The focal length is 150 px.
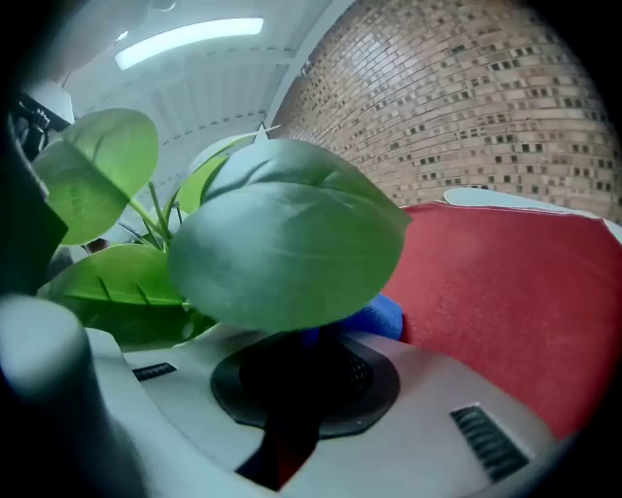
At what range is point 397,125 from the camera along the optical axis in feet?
3.43

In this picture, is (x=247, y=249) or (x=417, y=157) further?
(x=417, y=157)

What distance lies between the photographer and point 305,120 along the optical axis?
1.97 meters

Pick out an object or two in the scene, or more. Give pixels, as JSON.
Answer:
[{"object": "blue cloth", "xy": [384, 316]}, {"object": "big leaf", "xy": [283, 243]}]

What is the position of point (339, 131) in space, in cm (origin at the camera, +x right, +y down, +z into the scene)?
(40.8, -159.6, 162.7)

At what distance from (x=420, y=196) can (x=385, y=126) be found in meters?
0.81

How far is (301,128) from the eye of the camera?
216.7cm

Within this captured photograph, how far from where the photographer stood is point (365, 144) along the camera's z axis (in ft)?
4.74

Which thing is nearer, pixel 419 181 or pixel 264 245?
pixel 264 245

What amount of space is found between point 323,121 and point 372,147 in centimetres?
93.5

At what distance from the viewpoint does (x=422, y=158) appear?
3.385 ft

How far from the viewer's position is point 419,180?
117.1 centimetres

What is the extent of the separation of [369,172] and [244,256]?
1.98m

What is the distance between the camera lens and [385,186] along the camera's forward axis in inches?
60.59

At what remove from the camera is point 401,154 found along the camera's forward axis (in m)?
1.18

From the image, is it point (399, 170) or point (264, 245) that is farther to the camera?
point (399, 170)

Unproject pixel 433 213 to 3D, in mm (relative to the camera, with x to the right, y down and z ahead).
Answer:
(329, -100, 313)

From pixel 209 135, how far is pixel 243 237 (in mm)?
4578
